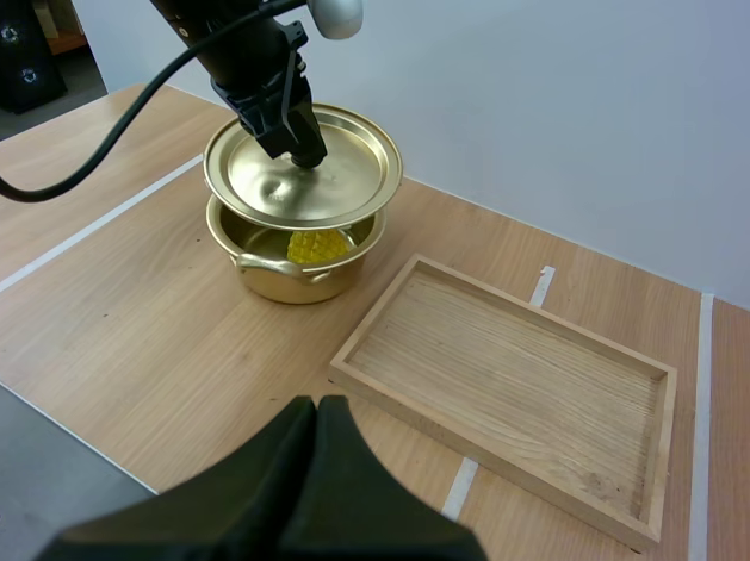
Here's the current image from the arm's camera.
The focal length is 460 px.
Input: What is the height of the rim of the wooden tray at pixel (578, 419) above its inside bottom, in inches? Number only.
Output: 0.6
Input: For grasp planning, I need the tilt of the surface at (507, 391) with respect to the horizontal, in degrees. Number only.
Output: 0
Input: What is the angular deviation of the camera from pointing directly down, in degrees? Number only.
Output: 43
